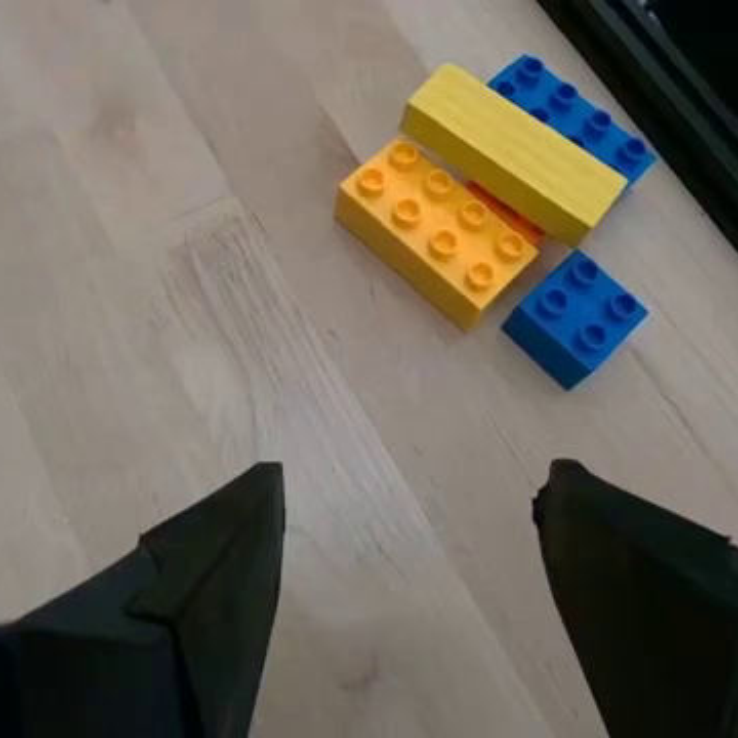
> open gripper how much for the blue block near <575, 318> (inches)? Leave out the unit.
1.4
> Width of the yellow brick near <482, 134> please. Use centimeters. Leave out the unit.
2.8
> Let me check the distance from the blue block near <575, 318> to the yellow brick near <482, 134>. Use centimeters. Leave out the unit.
6.6
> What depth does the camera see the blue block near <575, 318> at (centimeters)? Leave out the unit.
21.4
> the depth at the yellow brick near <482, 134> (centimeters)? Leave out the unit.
21.2
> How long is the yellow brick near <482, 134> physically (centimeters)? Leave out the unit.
7.1
